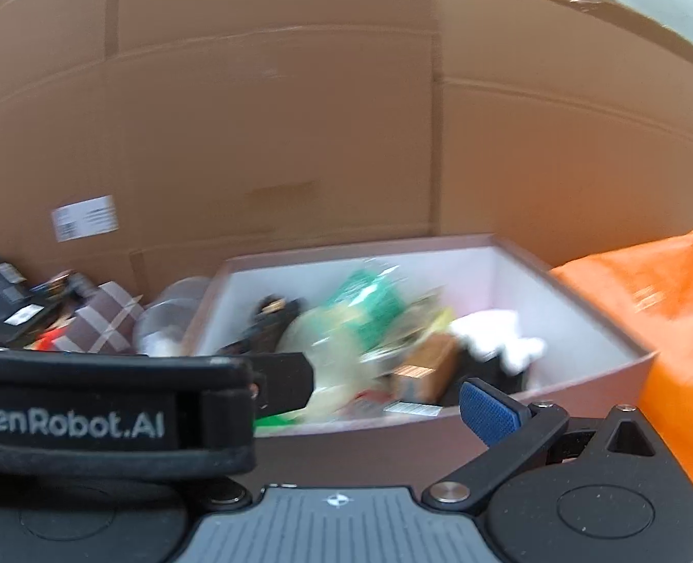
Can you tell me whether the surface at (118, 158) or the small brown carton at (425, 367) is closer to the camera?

The small brown carton at (425, 367)

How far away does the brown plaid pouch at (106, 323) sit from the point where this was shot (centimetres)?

Approximately 31.6 centimetres

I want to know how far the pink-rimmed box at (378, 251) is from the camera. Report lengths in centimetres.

Approximately 41.8 centimetres

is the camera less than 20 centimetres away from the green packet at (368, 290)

No

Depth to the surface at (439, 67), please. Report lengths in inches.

Approximately 13.8 inches

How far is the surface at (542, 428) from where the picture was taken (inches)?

Approximately 3.0 inches

